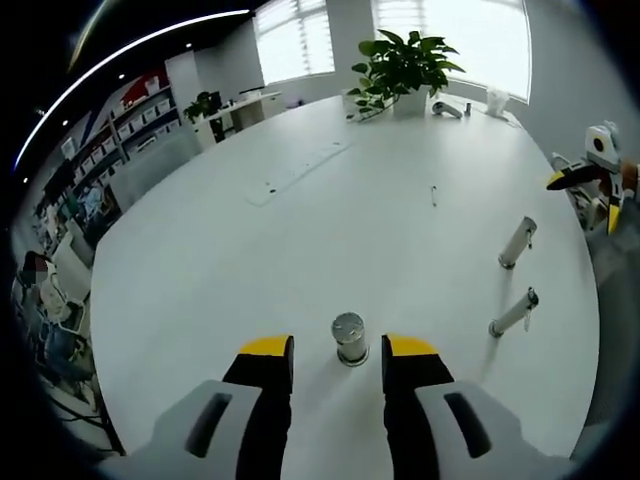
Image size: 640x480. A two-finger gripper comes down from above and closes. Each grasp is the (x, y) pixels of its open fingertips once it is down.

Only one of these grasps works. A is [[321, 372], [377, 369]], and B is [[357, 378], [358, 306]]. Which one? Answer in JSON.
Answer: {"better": "B", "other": "slips"}

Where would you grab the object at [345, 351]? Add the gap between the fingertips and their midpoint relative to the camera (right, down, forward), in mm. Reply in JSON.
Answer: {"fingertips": [[322, 345], [379, 335]], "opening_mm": 41, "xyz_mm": [12, 67, 138]}

